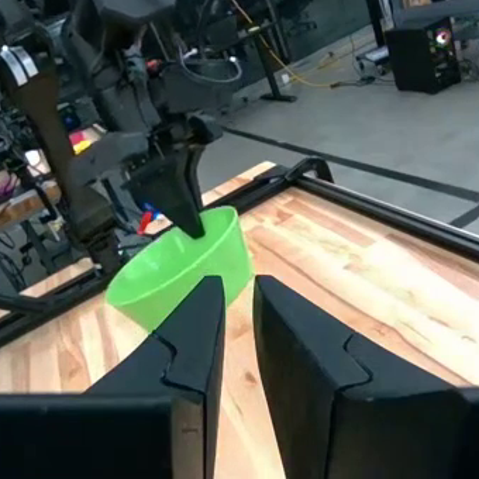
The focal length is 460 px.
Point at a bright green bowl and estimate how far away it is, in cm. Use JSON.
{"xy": [171, 261], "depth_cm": 39.8}
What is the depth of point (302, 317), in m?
0.08
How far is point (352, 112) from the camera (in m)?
3.66
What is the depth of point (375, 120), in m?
3.33
